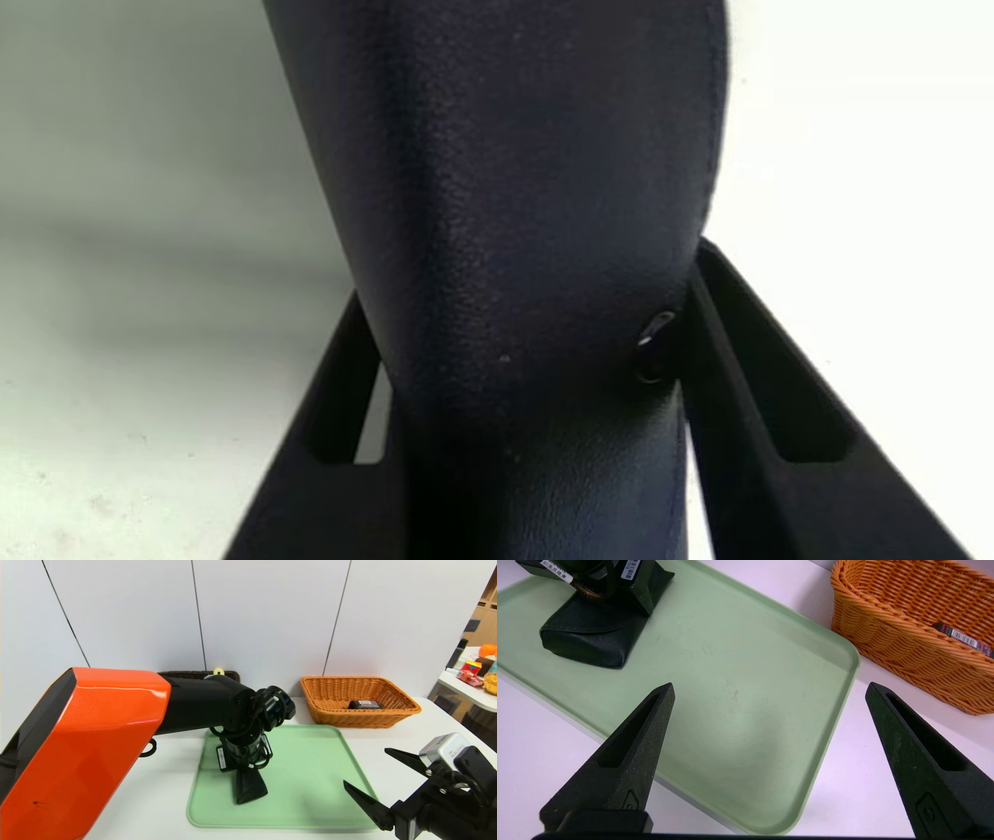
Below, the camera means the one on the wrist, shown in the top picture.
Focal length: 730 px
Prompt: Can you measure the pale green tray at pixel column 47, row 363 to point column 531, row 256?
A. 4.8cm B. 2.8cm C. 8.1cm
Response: C

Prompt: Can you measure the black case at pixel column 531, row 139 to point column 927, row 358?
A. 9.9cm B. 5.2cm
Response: A

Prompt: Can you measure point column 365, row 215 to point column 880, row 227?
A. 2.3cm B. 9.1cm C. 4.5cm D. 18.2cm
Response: B

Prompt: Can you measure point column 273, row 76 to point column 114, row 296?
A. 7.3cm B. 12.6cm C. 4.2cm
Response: C

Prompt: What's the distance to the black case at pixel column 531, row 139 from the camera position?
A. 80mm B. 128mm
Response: A

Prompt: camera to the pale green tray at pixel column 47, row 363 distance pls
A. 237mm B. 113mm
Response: B

